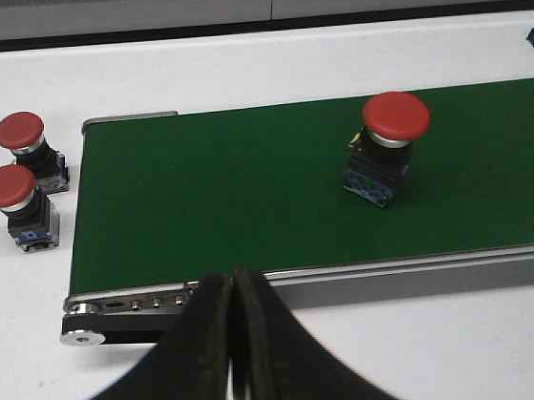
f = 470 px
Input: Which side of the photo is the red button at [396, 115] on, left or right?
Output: right
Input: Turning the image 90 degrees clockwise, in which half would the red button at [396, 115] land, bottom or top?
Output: bottom
